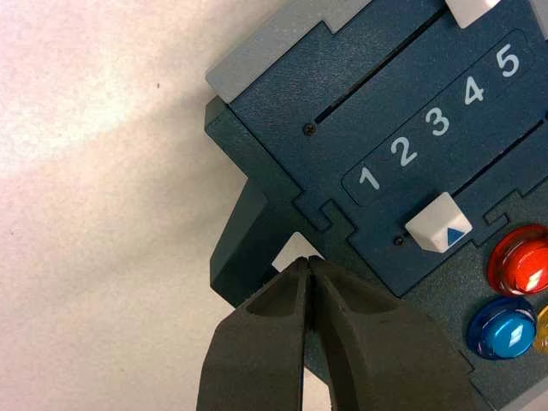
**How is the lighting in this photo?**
The scene is brightly lit, with a soft glare on the pale surface at the left.

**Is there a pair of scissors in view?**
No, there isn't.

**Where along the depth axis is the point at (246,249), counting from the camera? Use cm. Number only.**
13.1

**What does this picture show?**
A dark gripper reaches over the edge of a dark board with white numbers, pale sliding knobs and shiny coloured buttons, set on a light surface.

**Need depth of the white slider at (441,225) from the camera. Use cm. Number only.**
12.9

